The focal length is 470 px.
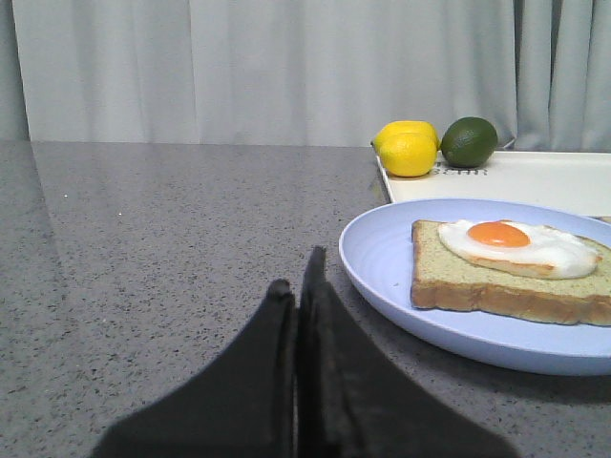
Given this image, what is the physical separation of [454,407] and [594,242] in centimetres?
20.4

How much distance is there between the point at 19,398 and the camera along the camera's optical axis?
0.760ft

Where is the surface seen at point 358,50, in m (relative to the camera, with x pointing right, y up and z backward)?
(0.081, 0.245, -0.731)

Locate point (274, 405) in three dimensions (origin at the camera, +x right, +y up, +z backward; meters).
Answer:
(-0.004, -0.027, -0.065)

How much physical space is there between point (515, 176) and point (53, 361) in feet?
1.81

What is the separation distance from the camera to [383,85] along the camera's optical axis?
0.75 metres

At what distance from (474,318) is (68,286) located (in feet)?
0.91

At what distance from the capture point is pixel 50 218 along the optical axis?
0.46 metres

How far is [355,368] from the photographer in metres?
0.08

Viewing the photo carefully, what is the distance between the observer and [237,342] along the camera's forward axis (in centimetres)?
8.8

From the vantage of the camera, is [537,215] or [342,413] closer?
[342,413]

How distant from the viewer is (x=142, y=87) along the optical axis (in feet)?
2.48

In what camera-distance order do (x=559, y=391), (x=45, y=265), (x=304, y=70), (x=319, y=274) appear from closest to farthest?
(x=319, y=274) < (x=559, y=391) < (x=45, y=265) < (x=304, y=70)

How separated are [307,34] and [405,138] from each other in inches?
10.34

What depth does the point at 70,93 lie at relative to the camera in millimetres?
767

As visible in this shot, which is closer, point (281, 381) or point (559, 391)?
point (281, 381)

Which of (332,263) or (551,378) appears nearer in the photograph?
(551,378)

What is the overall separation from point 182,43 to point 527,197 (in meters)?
0.54

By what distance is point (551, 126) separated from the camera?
75.9 cm

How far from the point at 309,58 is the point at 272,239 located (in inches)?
16.41

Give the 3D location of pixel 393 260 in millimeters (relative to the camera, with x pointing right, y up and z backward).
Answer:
(67, -41, -356)

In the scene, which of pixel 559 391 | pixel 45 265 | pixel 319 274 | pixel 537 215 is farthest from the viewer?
pixel 537 215

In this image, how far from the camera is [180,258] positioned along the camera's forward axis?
380 mm
